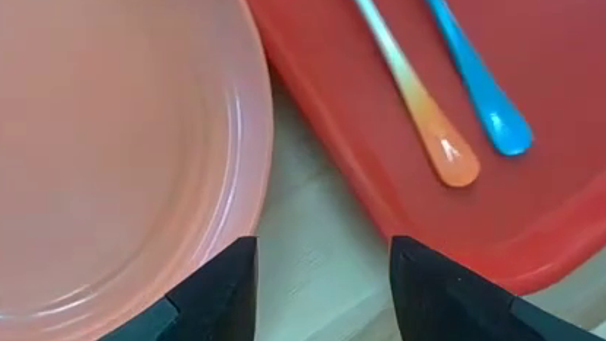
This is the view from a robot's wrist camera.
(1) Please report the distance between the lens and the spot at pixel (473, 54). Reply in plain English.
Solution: The spot at pixel (473, 54) appears at a camera distance of 9.5 inches.
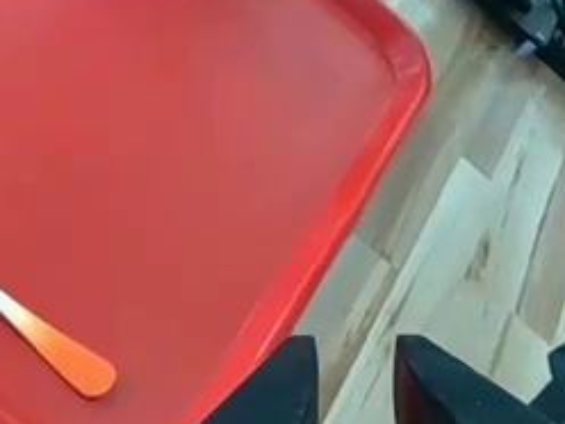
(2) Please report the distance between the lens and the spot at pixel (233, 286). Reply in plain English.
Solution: The spot at pixel (233, 286) appears at a camera distance of 17.3 inches.
